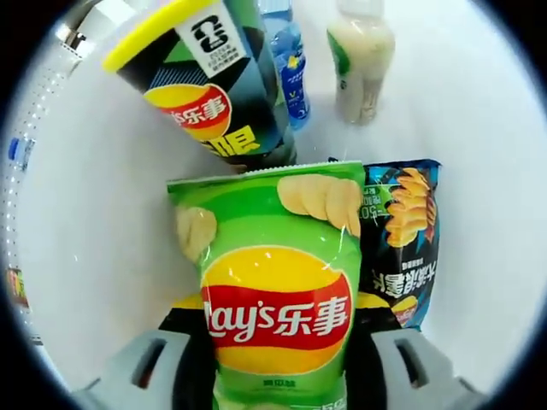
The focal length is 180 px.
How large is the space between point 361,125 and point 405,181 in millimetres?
113

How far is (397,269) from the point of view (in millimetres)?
113

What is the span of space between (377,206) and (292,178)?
0.271 ft

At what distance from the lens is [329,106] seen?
0.21 m

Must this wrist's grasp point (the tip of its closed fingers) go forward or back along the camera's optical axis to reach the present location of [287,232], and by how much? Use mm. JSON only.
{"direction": "back", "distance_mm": 52}

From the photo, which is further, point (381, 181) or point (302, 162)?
point (302, 162)

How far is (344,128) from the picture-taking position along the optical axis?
20.9 cm

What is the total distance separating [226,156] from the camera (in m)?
0.10

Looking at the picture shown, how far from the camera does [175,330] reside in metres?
0.06

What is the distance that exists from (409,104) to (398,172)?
0.15 m

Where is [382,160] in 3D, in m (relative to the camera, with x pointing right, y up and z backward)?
(0.128, 0.059, -0.193)

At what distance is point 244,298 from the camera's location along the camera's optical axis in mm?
61

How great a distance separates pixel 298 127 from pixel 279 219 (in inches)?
6.97

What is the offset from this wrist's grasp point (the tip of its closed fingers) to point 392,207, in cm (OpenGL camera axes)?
(9.4, 5.0, -0.1)

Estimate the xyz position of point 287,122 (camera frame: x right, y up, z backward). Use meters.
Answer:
(0.005, 0.060, -0.116)

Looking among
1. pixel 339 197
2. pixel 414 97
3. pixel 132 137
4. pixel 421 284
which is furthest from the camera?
pixel 414 97

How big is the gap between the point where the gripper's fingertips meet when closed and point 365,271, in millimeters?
74

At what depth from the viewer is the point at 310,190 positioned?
0.277 feet

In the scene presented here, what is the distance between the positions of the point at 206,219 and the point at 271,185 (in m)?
0.04

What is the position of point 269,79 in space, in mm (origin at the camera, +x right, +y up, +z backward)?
(-5, 59, -68)

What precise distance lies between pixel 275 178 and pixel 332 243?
4.3 cm

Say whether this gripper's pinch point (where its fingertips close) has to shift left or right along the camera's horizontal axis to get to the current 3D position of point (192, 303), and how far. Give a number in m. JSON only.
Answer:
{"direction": "left", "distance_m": 0.045}

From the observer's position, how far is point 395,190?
0.424 ft

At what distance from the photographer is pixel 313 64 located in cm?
22.1

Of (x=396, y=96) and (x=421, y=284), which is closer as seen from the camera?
(x=421, y=284)

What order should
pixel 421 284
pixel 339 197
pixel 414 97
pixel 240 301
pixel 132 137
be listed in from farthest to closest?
pixel 414 97, pixel 132 137, pixel 421 284, pixel 339 197, pixel 240 301

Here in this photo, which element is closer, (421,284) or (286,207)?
(286,207)
